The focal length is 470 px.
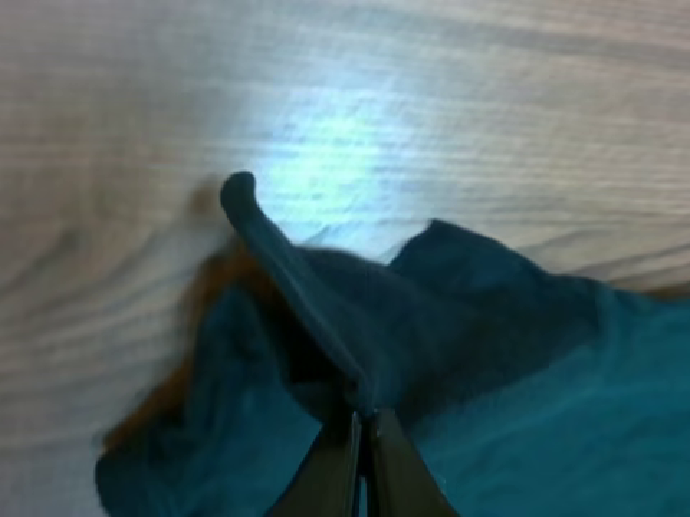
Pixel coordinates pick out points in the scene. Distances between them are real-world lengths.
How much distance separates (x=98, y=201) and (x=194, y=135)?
42 mm

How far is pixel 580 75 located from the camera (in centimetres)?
21.6

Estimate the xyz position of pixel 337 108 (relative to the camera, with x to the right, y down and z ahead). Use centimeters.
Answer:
(-0.3, -6.1, 19.0)

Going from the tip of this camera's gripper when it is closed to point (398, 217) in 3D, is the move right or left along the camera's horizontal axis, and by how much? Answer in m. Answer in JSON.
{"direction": "right", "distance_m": 0.020}

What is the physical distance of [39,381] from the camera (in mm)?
176

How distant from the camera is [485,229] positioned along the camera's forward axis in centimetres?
21.4

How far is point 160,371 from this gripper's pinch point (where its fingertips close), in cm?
11.9

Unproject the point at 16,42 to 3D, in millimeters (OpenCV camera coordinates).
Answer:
(-110, -73, 161)

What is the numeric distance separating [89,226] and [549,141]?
0.655 feet

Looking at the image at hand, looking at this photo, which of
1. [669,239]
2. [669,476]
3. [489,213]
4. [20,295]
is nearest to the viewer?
[20,295]

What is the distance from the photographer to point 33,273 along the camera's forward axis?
171 mm

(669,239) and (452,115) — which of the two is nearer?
(452,115)

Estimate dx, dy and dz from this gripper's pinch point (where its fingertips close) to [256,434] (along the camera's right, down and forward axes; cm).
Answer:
(-3.9, 3.8, 9.6)

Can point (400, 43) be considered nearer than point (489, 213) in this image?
Yes

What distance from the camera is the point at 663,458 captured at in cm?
26.5

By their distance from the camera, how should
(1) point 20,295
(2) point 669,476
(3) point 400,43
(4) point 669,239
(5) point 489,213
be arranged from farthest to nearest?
(2) point 669,476
(4) point 669,239
(5) point 489,213
(3) point 400,43
(1) point 20,295

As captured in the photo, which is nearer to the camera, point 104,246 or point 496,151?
point 104,246

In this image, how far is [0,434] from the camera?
0.574ft

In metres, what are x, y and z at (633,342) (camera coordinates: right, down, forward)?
(0.148, 0.043, 0.231)

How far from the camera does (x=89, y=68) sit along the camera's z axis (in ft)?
0.548

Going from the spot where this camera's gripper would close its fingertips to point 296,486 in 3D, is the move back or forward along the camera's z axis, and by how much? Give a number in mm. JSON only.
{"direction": "back", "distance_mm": 34}

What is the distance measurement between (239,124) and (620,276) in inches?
7.99

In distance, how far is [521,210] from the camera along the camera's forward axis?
21.7cm

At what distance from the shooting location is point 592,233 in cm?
23.0

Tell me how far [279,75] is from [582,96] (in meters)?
0.144

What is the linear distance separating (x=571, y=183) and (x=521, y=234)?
0.037 m

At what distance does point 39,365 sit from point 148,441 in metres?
0.049
